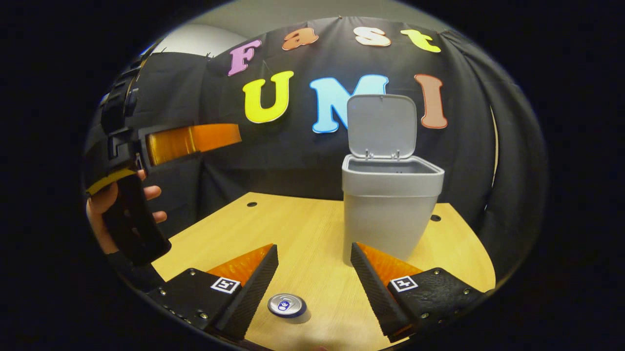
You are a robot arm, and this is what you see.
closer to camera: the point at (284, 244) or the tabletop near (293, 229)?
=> the point at (284, 244)
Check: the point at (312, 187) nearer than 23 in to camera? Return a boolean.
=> false
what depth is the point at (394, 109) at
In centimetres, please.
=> approximately 33.5 cm
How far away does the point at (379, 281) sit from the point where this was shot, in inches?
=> approximately 2.8 in
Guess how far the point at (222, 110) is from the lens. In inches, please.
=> approximately 29.1 in
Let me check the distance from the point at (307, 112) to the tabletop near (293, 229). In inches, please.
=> approximately 21.7 in
